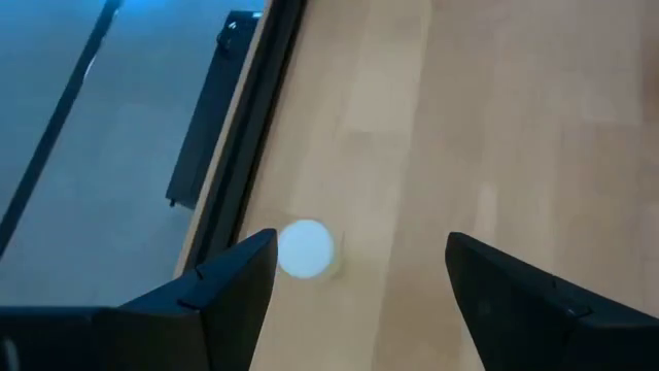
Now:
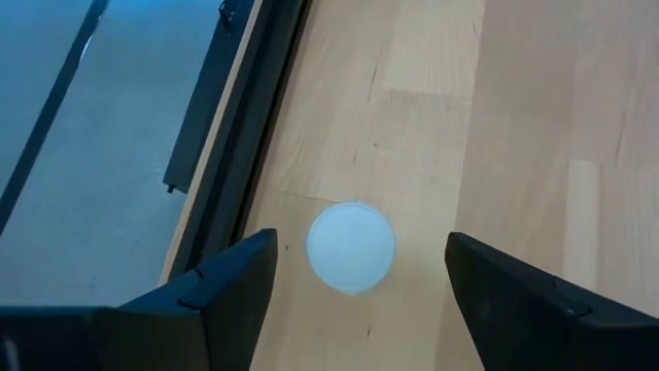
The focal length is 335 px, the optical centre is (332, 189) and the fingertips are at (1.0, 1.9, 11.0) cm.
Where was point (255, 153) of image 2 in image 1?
[247, 177]
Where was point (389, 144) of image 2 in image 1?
[347, 173]
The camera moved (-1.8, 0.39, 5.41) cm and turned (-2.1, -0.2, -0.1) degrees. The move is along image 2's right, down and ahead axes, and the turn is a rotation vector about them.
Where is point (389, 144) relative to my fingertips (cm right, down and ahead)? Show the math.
Match in image 1: (347, 173)
Lens distortion: small
Corrected for the turn = (347, 173) rotated by (2.1, 0.2, 0.1) degrees = (348, 161)
Shift in x = 348 - 389 = -41 px
Pixels from centre = 348 - 332 = 16 px
Depth = (focal length × move right - pixels from centre × move ahead) / shift = (335 × (-1.8) - 16 × 5.41) / (-41) = (-603 - 86.56) / (-41) = -689.56 / (-41) = 16.8 cm
Right of the camera = (x - centre x) × depth / focal length = (389 - 332) × 16.8 / 335 = 2.9 cm
Down from the camera = (y - centre y) × depth / focal length = (144 - 189) × 16.8 / 335 = -2.3 cm
From the fingertips = (right, down, depth) - fingertips = (2.9, -2.3, 16.8) - (1.0, 1.9, 11.0) = (1.9, -4.2, 5.8) cm
Between the fingers? no
